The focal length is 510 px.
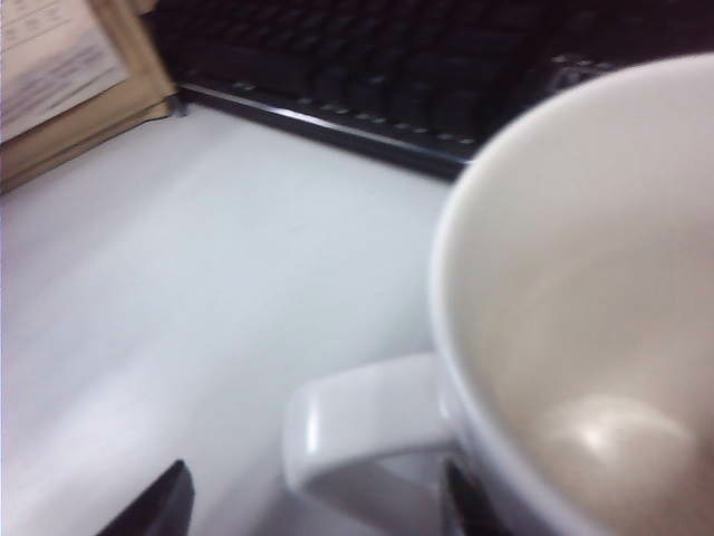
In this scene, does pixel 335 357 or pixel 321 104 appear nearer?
pixel 335 357

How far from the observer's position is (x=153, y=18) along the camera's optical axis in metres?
0.351

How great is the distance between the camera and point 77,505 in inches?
7.35

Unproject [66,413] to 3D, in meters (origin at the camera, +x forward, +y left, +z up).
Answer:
(0.212, 0.123, -0.061)

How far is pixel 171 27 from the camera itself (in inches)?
13.20

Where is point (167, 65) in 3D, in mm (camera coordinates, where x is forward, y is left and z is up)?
(325, 124, 128)

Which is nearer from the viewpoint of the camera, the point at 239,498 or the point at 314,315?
the point at 239,498

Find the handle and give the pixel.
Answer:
(368,437)

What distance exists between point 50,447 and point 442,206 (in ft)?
0.633

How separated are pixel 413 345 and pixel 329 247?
0.066m

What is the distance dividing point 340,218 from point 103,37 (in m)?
0.188

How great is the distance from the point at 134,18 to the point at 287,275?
0.194 metres

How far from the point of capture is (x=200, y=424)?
0.195m

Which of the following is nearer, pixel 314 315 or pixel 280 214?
pixel 314 315

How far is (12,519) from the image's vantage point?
18.8 centimetres

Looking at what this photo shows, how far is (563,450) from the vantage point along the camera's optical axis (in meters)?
0.152

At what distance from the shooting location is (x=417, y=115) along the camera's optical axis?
0.224 m

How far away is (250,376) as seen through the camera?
203 mm
